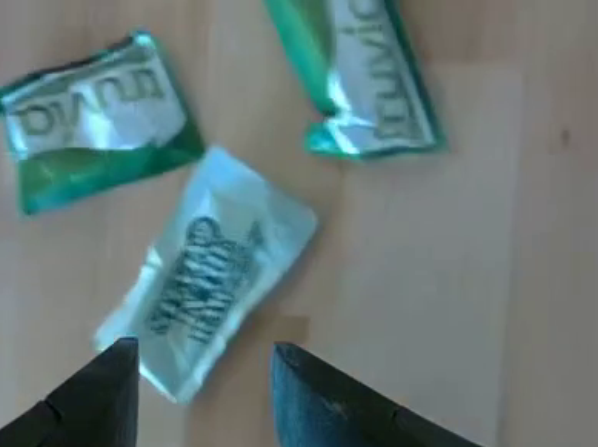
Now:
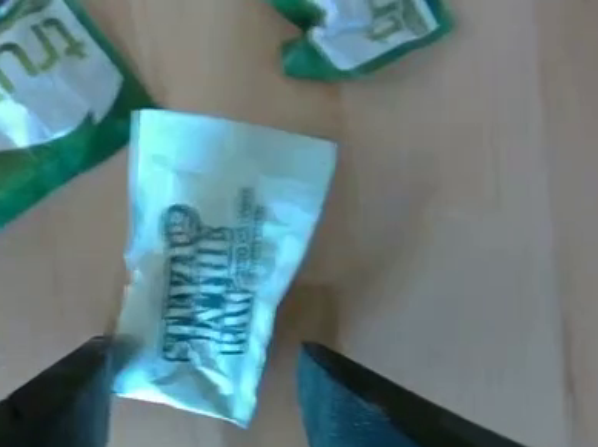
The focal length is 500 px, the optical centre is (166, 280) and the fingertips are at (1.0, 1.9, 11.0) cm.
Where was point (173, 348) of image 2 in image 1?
[157, 319]
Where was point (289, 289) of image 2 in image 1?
[260, 303]
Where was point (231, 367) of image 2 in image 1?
[193, 351]
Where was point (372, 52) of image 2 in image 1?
[374, 146]
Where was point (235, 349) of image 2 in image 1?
[203, 337]
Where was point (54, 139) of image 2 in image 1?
[124, 149]
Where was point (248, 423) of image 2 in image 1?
[188, 403]
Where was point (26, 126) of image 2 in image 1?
[107, 135]
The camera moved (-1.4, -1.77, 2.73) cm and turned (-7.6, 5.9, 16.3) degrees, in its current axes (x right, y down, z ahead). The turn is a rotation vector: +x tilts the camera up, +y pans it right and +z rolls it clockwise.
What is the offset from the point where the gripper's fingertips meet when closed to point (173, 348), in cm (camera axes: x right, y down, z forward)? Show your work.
Same point in image 1: (157, 319)
Lens distortion: small
Without the rotation = (157, 319) rotated by (7.6, -5.9, -16.3) degrees = (108, 262)
Parallax in y = 262 - 348 = -86 px
Pixels from centre = 262 - 280 = -18 px
Depth = (focal length * move down - pixels from centre * move ahead) / parallax = (500 * (-1.77) - (-18) * 2.73) / (-86) = (-885 - (-49.14)) / (-86) = -835.86 / (-86) = 9.7 cm
Right of the camera = (x - centre x) * depth / focal length = (173 - 166) * 9.7 / 500 = 0.1 cm
Down from the camera = (y - centre y) * depth / focal length = (348 - 280) * 9.7 / 500 = 1.3 cm
Offset = (right, down, depth) - fingertips = (0.1, 1.3, 9.7) - (1.0, 1.9, 11.0) = (-0.9, -0.6, -1.3) cm
Between the fingers? yes
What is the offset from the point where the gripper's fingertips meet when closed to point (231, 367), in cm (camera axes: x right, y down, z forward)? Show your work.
Same point in image 1: (193, 351)
Lens distortion: small
Without the rotation = (193, 351) rotated by (7.6, -5.9, -16.3) degrees = (151, 282)
Parallax in y = 282 - 367 = -85 px
Pixels from centre = 282 - 280 = 2 px
Depth = (focal length * move down - pixels from centre * move ahead) / parallax = (500 * (-1.77) - 2 * 2.73) / (-85) = (-885 - 5.46) / (-85) = -890.46 / (-85) = 10.5 cm
Right of the camera = (x - centre x) * depth / focal length = (231 - 166) * 10.5 / 500 = 1.4 cm
Down from the camera = (y - centre y) * depth / focal length = (367 - 280) * 10.5 / 500 = 1.8 cm
Offset = (right, down, depth) - fingertips = (1.4, 1.8, 10.5) - (1.0, 1.9, 11.0) = (0.4, -0.1, -0.5) cm
Between the fingers? yes
